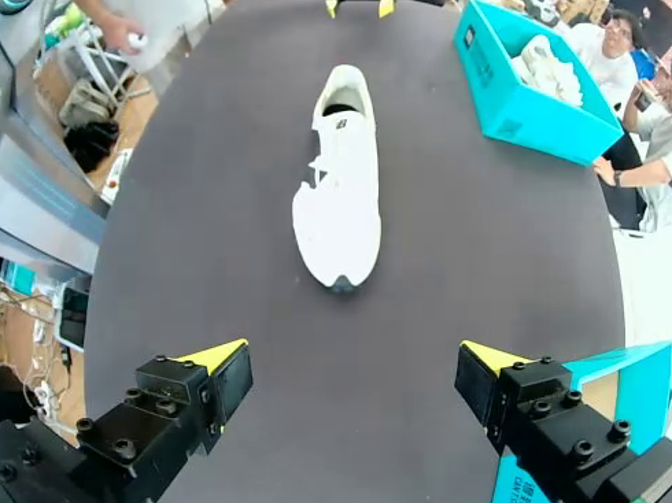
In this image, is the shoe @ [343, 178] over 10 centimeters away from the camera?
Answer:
yes
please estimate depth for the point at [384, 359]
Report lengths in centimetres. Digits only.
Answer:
33.6
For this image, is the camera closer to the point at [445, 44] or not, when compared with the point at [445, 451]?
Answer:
no
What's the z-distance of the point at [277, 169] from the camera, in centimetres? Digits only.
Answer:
41.1
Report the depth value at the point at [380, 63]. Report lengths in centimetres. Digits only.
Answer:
49.7
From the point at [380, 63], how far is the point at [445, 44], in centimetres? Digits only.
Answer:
22.2
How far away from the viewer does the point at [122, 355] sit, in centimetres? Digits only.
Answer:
31.7
